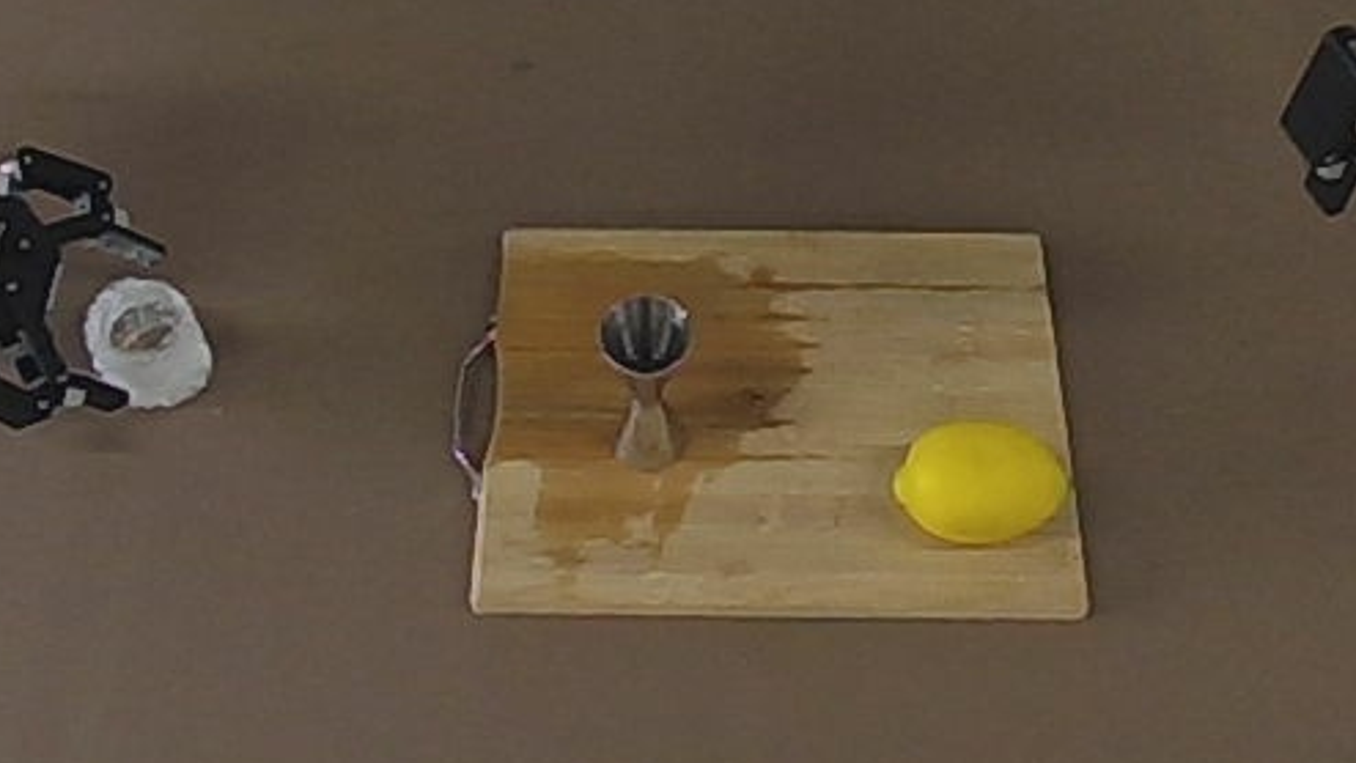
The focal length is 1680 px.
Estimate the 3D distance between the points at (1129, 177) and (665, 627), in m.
0.418
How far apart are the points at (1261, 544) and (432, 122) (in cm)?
56.6
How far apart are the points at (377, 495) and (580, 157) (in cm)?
25.8
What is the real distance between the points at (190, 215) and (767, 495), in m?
0.406
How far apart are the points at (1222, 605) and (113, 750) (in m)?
0.587
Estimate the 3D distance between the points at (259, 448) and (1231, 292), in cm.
58.5
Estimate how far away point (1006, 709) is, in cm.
87.8
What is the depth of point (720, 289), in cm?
100.4
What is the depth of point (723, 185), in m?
1.075
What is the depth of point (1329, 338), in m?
1.009
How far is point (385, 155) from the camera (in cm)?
108.0
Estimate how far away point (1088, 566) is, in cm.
91.1
